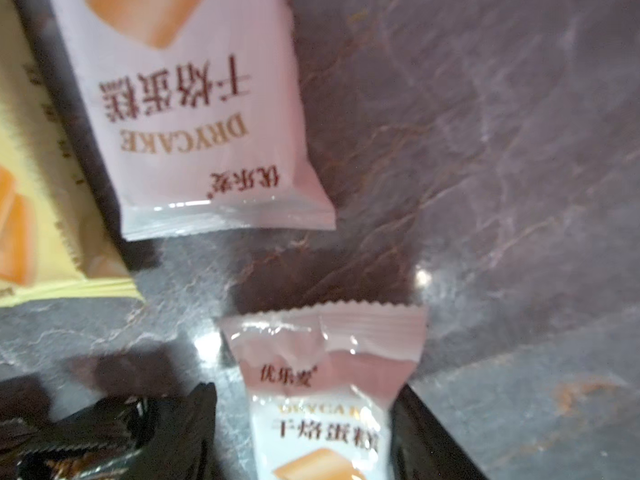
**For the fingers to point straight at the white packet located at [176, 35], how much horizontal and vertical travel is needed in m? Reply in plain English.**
Correction is 0.023m left and 0.093m up.

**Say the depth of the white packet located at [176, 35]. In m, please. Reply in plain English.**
Estimated at 0.057m.

